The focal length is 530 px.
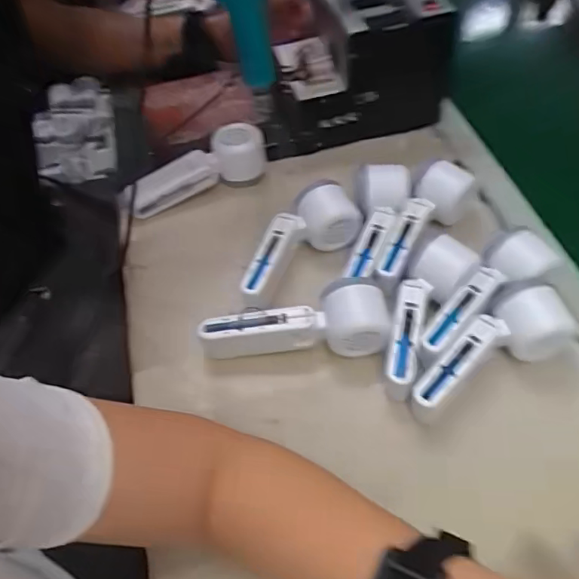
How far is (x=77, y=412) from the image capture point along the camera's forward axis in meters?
0.29

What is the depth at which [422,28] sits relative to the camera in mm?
550

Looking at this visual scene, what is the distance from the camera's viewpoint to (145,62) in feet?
2.38

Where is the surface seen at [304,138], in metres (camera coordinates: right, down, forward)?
(0.017, -0.180, 0.625)

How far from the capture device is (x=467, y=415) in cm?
45.0

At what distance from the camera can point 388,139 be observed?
0.65m

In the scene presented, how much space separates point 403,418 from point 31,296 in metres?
0.47

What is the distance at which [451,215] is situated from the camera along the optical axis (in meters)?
0.55

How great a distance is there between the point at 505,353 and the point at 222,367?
0.831 feet

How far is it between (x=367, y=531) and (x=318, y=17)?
1.797 ft

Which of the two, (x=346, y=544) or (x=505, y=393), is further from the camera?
(x=505, y=393)

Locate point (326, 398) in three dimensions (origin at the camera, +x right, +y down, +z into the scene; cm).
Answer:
(3.2, 9.5, 45.8)

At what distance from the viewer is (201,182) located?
23.38 inches

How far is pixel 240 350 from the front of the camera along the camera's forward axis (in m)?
0.48

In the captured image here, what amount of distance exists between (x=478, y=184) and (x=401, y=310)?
0.20m

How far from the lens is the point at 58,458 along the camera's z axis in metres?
0.28

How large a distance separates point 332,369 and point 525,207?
28.8 centimetres

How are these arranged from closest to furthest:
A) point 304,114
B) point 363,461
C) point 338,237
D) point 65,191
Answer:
point 363,461 < point 338,237 < point 304,114 < point 65,191

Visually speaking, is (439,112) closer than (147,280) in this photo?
No

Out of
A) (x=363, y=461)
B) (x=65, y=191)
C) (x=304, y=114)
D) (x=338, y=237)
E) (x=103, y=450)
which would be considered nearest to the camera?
(x=103, y=450)

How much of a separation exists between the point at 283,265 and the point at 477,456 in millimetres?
255

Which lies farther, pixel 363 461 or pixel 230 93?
pixel 230 93

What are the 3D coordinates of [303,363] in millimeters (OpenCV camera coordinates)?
(13, 68, 479)
